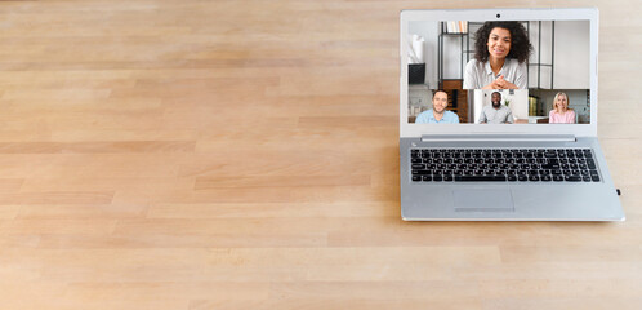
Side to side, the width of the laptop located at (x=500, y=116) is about 0.4 m.
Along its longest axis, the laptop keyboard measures 0.3 m.
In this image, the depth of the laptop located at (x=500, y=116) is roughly 1.8 m.
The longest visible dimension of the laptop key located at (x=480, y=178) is 0.1 m.
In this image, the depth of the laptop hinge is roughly 1.9 m.
